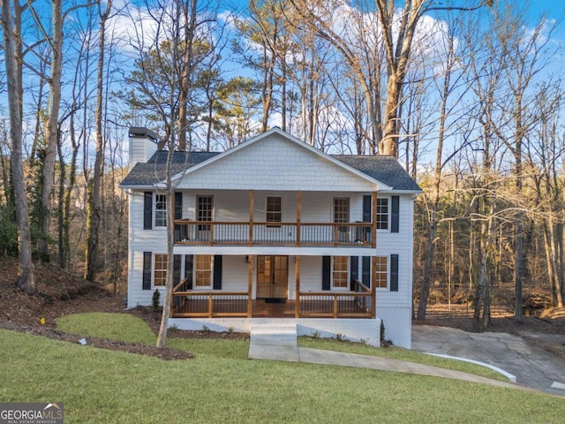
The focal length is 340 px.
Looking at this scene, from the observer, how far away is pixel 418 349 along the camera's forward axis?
1359cm

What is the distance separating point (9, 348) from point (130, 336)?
3986mm

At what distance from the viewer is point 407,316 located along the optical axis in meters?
13.7

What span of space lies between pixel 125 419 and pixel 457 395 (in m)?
6.34

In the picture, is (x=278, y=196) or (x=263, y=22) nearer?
(x=278, y=196)

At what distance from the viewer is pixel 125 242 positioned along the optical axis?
29.2m

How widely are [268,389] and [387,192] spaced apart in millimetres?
9719

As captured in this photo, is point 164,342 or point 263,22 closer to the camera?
point 164,342

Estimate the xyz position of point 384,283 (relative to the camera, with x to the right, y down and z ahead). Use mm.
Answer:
(4196, 2925, 14094)

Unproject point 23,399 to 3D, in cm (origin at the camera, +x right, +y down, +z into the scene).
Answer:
(-344, 249, 455)

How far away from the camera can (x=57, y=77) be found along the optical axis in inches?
587

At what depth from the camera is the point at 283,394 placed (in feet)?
19.2

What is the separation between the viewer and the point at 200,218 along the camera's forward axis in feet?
46.0

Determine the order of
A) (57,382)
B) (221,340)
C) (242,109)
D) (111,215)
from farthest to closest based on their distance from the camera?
(111,215), (242,109), (221,340), (57,382)

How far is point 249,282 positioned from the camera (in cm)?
1192

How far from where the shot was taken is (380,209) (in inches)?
556

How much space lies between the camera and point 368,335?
1180 cm

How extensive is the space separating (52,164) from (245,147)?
943 centimetres

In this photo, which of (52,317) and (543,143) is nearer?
(52,317)

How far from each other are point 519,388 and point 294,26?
19897 millimetres

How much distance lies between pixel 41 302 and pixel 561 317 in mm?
27502

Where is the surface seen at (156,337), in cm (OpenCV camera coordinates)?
(-375, 375, 1020)

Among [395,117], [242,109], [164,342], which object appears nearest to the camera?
[164,342]
